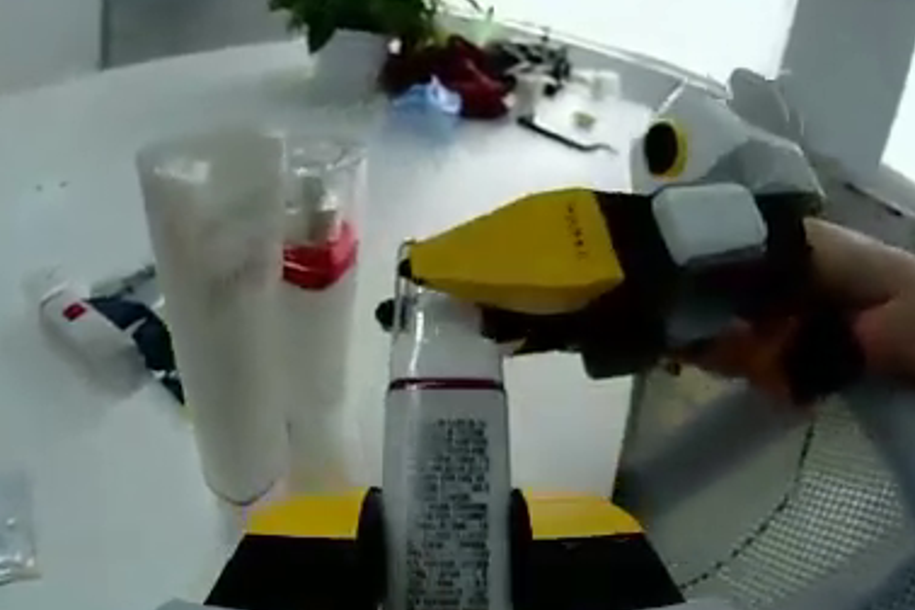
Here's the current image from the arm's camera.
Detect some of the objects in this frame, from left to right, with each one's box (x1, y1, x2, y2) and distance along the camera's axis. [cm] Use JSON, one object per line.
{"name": "white tube", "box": [24, 266, 145, 382], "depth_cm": 26.6}
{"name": "white tube", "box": [138, 131, 286, 503], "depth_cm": 12.8}

